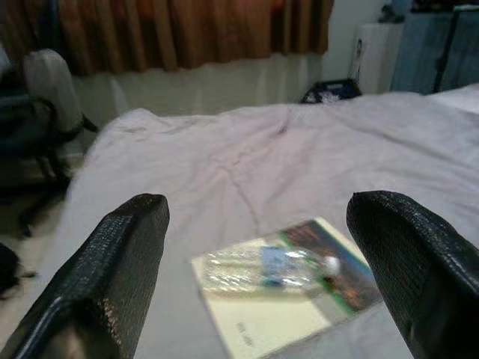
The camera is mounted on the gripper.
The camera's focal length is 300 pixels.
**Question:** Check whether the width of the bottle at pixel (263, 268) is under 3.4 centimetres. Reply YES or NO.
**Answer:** NO

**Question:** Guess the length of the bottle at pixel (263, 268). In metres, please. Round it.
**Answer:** Approximately 0.22 metres.

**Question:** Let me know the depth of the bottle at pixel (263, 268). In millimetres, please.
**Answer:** Roughly 487 millimetres.

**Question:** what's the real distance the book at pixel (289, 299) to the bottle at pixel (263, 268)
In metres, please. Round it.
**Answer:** Roughly 0.06 metres.

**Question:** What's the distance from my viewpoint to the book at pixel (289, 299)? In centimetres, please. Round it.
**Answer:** 46 centimetres from the camera.

